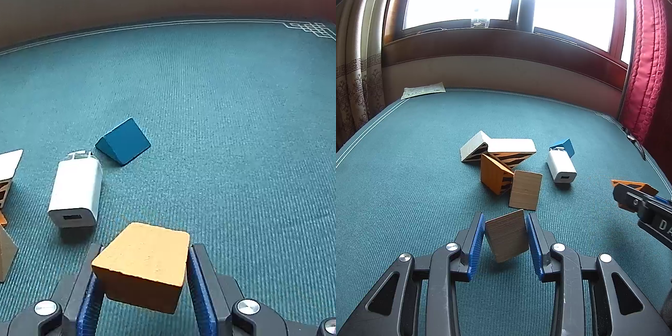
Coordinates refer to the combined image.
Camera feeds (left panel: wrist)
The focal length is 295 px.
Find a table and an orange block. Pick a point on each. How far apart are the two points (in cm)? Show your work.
Table: pixel (243, 106), depth: about 25.4 cm
Orange block: pixel (143, 271), depth: about 9.2 cm
Difference across the image: about 12.9 cm
Depth difference = 25.4 - 9.2 = 16.2 cm
Distance = sqrt(difference across the image^2 + depth difference^2) = sqrt(12.9^2 + 16.2^2) = 20.7 cm
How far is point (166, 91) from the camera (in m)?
0.285
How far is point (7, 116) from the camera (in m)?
0.300
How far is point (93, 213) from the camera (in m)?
0.176
